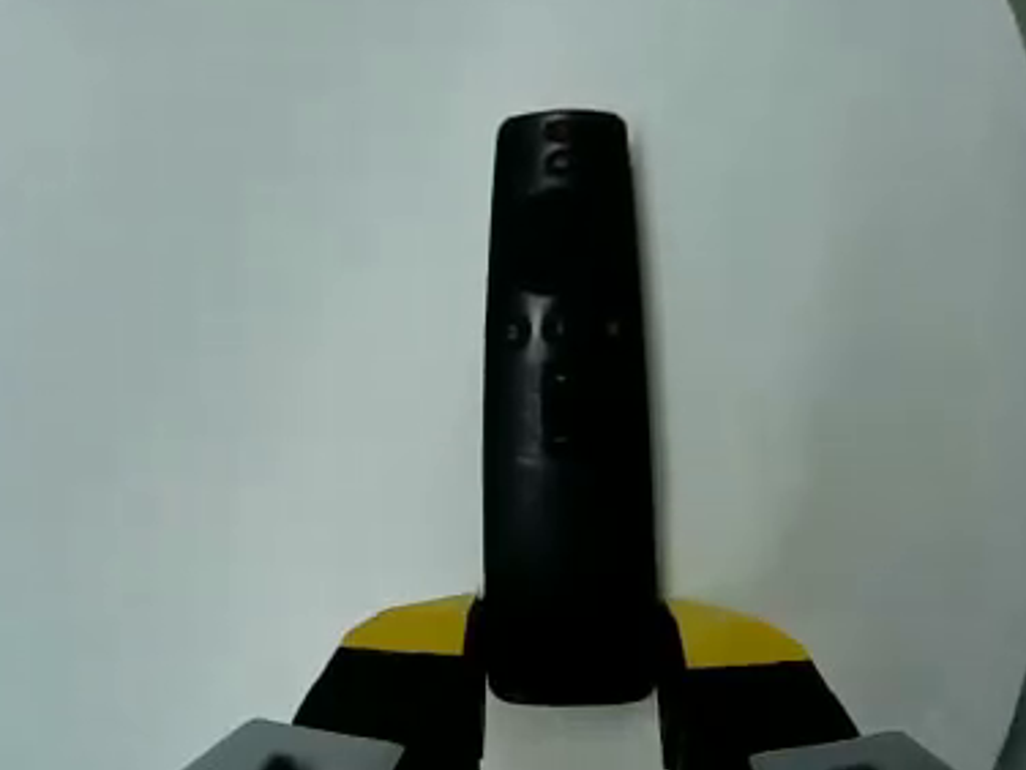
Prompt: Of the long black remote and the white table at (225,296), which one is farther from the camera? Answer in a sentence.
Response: The white table lies farther out.

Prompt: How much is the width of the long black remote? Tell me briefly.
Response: Close to 3.8 centimeters.

